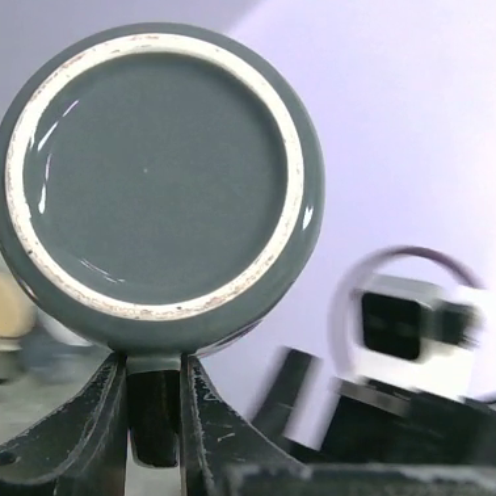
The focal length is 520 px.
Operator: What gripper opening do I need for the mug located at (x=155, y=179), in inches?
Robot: The mug located at (x=155, y=179): about 2.9 inches.
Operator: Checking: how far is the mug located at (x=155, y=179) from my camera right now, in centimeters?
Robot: Roughly 11.4 centimeters.
